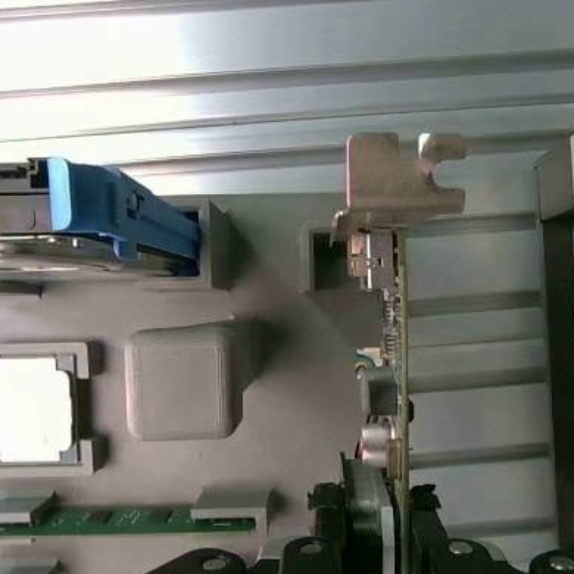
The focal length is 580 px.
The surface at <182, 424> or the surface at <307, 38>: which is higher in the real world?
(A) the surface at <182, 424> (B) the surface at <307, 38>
A
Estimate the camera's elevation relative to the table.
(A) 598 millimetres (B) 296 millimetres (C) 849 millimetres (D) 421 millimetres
B
